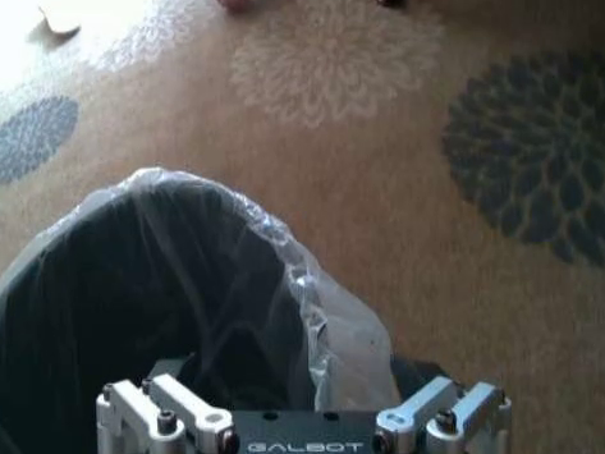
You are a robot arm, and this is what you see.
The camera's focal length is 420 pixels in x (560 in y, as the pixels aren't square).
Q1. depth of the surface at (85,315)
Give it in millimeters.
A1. 272

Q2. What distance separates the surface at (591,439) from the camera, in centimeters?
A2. 40.0

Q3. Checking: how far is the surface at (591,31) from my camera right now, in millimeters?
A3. 742

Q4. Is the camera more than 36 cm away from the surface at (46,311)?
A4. no

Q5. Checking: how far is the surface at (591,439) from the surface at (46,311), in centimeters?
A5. 46.4

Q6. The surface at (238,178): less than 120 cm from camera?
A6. yes

